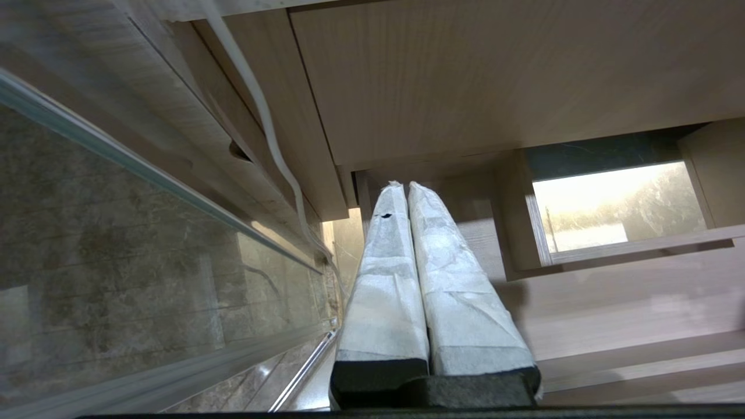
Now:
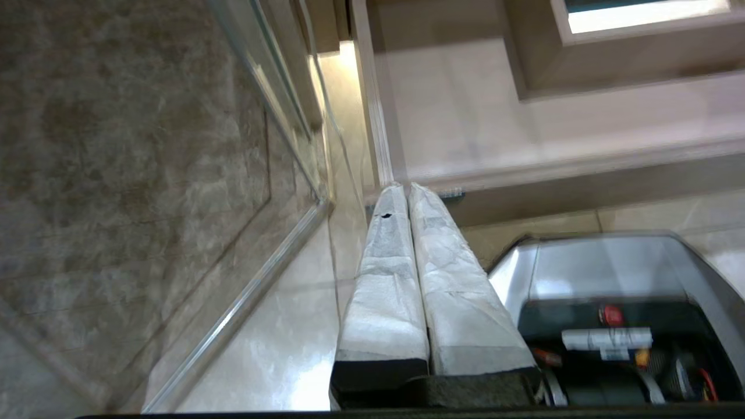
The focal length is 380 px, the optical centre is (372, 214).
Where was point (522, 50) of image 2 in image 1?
[512, 240]
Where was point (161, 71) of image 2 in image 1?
[186, 199]
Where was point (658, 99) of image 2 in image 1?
[630, 277]
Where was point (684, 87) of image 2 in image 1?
[652, 266]
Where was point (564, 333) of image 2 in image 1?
out of view
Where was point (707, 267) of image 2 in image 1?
out of view
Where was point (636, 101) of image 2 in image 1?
[610, 280]
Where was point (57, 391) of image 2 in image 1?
out of view
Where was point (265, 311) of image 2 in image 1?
out of view
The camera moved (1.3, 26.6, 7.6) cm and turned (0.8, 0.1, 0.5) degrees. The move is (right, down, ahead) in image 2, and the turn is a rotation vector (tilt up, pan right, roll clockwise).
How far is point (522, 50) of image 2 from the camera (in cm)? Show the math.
Same point in image 1: (512, 240)
Lens distortion: small
With the camera's turn undone = (512, 240) rotated by (-0.8, -0.1, -0.5) degrees = (512, 244)
Shift in y = 244 - 50 = 194 px
Pixels from centre = 244 - 214 = 30 px
Depth = (focal length × move down - pixels from centre × move ahead) / shift = (380 × 26.6 - 30 × 7.6) / 194 = (10108 - 228) / 194 = 9880 / 194 = 50.9 cm
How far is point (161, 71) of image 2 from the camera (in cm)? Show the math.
Same point in image 1: (186, 199)
Lens distortion: small
With the camera's turn undone = (186, 199) rotated by (-0.8, -0.1, -0.5) degrees = (185, 206)
Shift in y = 206 - 71 = 135 px
Pixels from centre = 206 - 214 = -8 px
Depth = (focal length × move down - pixels from centre × move ahead) / shift = (380 × 26.6 - (-8) × 7.6) / 135 = (10108 - (-60.8)) / 135 = 10168.8 / 135 = 75.3 cm
